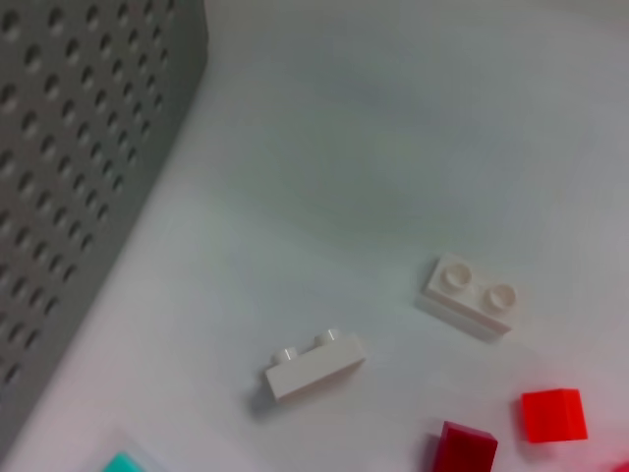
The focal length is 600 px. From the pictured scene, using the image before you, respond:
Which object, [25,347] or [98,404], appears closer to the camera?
[25,347]

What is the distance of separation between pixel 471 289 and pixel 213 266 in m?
0.09

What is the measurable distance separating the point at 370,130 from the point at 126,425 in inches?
5.41

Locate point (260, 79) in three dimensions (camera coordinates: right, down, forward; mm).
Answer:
(-19, -64, 239)

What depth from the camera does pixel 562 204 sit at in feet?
0.74

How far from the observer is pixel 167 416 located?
19.7 cm

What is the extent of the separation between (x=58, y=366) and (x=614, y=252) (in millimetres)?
199

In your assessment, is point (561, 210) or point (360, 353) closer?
point (360, 353)

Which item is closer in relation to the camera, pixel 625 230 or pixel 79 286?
pixel 79 286

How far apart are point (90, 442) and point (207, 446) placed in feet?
0.12

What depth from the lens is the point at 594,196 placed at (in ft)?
0.74

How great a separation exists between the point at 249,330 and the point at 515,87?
5.61 inches

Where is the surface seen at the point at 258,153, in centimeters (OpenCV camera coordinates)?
(-1.9, -3.3, 22.9)

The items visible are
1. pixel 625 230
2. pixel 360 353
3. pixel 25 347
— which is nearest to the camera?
pixel 25 347

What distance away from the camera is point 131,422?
0.20 meters

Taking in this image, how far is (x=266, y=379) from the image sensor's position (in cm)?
20.2

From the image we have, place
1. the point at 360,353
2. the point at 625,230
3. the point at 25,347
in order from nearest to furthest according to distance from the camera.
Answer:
the point at 25,347, the point at 360,353, the point at 625,230

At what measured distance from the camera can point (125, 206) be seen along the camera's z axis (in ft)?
0.64

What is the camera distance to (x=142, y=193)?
0.674ft

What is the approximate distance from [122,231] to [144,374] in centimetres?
4.8

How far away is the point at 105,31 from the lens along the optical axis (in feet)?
0.49

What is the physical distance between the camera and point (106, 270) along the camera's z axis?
0.652ft

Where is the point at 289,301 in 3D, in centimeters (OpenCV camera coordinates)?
(-0.7, 2.2, 21.1)
